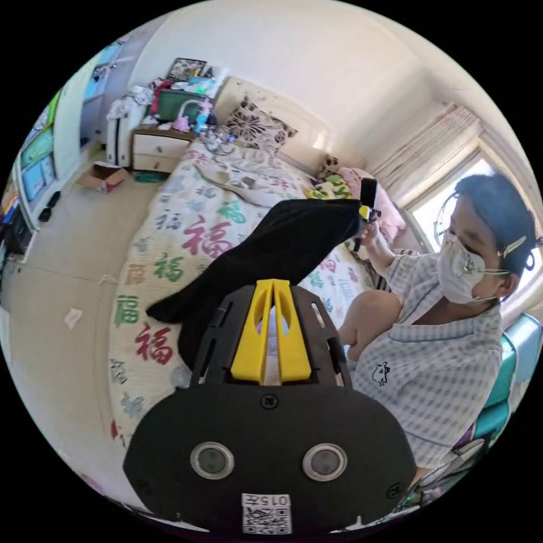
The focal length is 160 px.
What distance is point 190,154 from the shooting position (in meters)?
0.800

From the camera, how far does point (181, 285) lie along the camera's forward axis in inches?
18.72

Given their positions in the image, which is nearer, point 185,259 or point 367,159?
point 185,259

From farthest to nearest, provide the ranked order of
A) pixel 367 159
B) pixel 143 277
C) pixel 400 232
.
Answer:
pixel 367 159, pixel 400 232, pixel 143 277

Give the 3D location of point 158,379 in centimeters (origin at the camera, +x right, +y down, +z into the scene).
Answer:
(-31.9, 28.5, 31.5)

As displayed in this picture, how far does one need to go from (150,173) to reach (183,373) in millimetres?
1669

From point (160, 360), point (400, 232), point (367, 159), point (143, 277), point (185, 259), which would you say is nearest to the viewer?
point (160, 360)

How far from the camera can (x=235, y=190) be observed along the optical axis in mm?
805

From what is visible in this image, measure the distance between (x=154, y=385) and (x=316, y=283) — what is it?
2.650ft

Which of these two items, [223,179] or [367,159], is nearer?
[223,179]

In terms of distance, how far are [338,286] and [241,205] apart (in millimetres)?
739

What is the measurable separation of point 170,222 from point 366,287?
136.4 cm

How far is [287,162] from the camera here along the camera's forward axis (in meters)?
1.586

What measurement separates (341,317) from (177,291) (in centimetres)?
79.9

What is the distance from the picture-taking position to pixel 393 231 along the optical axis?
4.021 feet

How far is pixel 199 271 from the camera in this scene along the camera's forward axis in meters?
0.528

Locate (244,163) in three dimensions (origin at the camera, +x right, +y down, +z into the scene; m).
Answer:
(-0.223, -0.865, 1.015)

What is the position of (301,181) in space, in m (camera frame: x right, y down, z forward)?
(0.291, -0.968, 1.435)

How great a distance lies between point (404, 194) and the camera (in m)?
1.284

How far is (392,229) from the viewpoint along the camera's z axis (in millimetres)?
1219

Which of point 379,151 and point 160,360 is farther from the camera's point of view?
point 379,151

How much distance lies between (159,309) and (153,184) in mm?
1416

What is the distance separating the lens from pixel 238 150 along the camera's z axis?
1.037 meters
